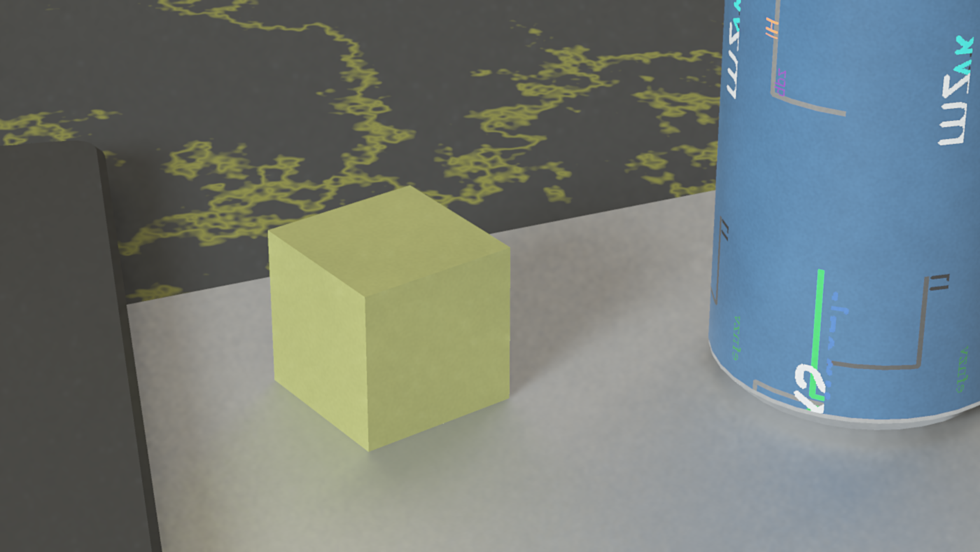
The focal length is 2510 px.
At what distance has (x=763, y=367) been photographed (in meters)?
0.517

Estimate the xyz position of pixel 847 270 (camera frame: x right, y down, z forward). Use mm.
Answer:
(71, -1, 496)

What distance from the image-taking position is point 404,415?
51.1cm

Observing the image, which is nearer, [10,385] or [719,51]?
[10,385]

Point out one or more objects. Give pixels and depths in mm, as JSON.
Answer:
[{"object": "block", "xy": [390, 315], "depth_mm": 498}]

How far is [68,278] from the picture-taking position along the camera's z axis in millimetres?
549

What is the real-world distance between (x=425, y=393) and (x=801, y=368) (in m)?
0.077

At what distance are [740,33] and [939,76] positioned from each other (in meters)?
0.042

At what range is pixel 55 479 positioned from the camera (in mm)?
478

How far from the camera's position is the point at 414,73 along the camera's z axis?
680mm

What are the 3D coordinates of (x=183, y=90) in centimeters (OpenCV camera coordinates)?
(-8.2, -4.9, 66.9)

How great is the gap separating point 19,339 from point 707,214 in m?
0.172

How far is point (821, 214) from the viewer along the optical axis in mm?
493

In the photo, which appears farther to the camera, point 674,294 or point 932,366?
point 674,294

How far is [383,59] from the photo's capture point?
0.688 meters

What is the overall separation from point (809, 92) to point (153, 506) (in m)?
0.148

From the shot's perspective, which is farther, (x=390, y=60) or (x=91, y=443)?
(x=390, y=60)

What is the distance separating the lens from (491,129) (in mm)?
648
